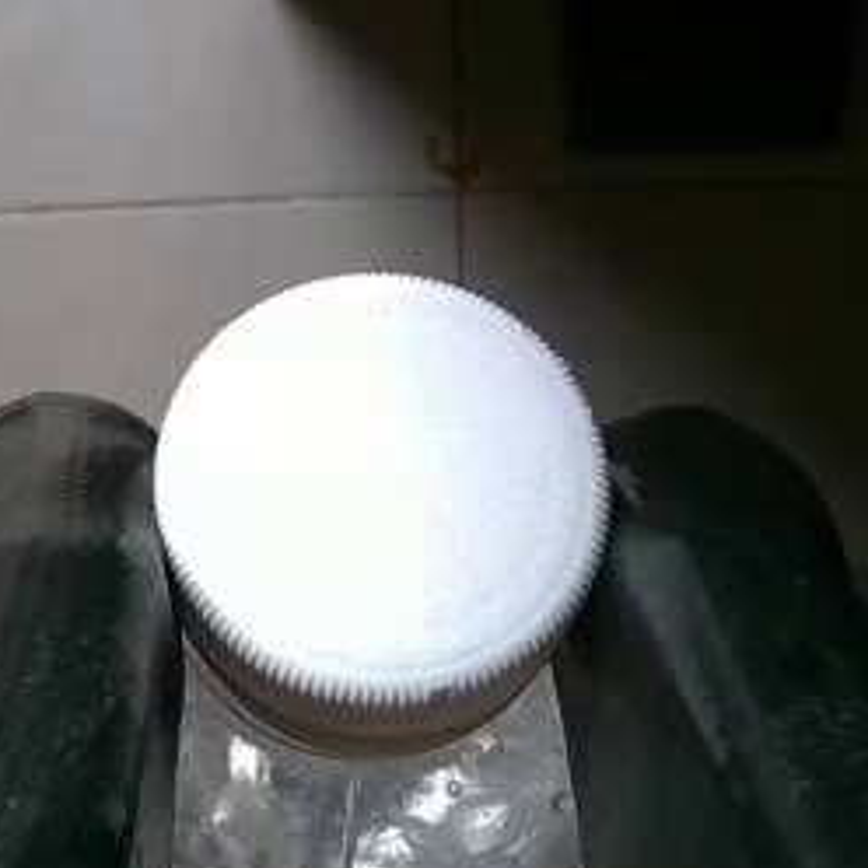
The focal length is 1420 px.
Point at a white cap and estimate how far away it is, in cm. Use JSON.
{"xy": [383, 460], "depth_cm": 8.3}
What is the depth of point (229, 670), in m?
0.084
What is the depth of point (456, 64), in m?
0.613
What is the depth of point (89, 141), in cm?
63.5
